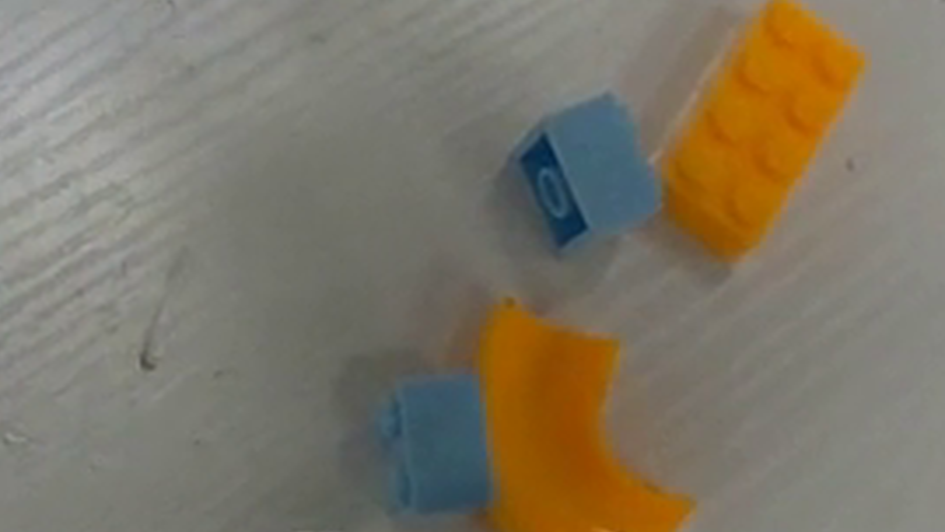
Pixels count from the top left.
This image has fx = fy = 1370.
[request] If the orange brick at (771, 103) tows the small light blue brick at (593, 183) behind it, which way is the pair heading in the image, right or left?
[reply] right
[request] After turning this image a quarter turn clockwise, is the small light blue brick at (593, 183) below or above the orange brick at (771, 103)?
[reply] above
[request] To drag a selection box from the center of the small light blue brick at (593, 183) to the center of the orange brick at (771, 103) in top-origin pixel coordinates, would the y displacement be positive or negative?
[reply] negative
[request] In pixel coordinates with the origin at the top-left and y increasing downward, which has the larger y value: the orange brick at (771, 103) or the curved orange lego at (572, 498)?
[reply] the curved orange lego
